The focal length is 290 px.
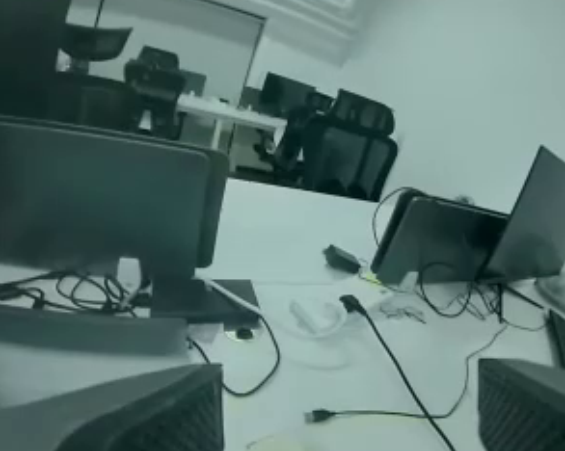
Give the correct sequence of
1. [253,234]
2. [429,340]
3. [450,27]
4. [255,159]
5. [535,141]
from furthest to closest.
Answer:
[255,159]
[450,27]
[535,141]
[253,234]
[429,340]

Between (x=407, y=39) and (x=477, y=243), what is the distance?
2.33 metres

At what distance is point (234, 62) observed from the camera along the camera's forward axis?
10.586 feet

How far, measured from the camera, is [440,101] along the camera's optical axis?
1.81 metres

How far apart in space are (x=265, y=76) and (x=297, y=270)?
3.14 metres

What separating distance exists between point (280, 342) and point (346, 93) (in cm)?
115.6

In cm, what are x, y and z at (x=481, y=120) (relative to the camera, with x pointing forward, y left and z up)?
(149.0, -123.1, 68.4)

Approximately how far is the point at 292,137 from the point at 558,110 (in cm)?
206.5

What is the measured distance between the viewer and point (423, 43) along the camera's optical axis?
1.98m

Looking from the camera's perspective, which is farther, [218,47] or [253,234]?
[218,47]

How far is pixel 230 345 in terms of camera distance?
45.7 centimetres

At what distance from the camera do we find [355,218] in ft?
3.57

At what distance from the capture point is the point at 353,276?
2.159 ft

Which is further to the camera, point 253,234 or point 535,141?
point 535,141

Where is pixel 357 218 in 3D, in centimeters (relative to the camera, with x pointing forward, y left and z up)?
(109.6, -28.9, 2.6)

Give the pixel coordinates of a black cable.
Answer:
(444, 438)

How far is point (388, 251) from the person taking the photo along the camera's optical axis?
63.7 centimetres

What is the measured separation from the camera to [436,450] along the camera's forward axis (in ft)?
1.07
